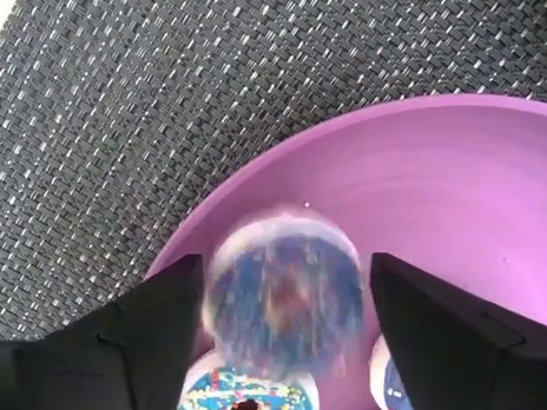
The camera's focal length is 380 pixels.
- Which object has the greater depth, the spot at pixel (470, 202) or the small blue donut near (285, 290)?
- the spot at pixel (470, 202)
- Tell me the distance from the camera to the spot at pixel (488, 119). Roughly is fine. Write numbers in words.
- eleven centimetres
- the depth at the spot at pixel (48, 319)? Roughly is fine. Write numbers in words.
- thirteen centimetres
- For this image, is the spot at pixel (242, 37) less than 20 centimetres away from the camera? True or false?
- true
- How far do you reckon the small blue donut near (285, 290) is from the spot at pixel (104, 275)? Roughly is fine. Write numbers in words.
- seven centimetres
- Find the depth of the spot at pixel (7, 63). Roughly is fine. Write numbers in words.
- eleven centimetres
